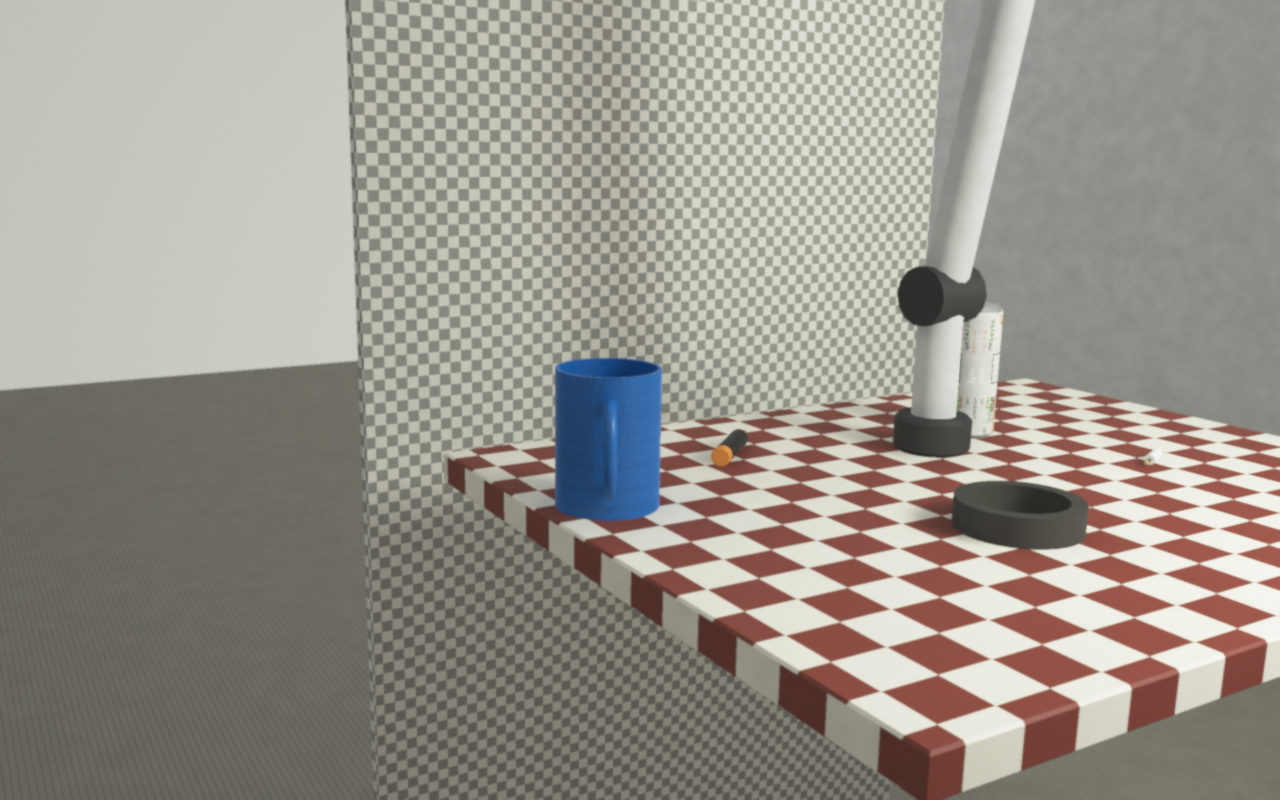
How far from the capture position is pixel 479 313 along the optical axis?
133.2cm

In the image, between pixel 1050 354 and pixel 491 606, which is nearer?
pixel 491 606

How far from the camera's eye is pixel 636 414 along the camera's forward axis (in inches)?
36.18

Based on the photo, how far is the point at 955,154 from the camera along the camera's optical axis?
3.520ft

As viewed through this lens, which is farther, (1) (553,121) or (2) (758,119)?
(2) (758,119)

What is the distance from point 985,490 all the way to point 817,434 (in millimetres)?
276

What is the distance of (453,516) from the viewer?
1.365m

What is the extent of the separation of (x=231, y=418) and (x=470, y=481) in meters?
3.477

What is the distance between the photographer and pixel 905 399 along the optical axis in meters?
1.383

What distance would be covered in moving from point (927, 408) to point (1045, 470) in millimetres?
121

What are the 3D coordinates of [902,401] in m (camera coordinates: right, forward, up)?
(0.303, 1.373, -0.002)

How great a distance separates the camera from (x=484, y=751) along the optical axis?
144.8cm

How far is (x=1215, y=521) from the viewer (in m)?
0.954

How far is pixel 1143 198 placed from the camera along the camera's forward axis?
445.9 centimetres

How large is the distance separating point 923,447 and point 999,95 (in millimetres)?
327

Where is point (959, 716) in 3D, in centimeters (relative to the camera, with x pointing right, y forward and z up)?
(16.7, 62.4, -16.6)

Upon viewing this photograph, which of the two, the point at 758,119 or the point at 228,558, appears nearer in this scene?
the point at 758,119
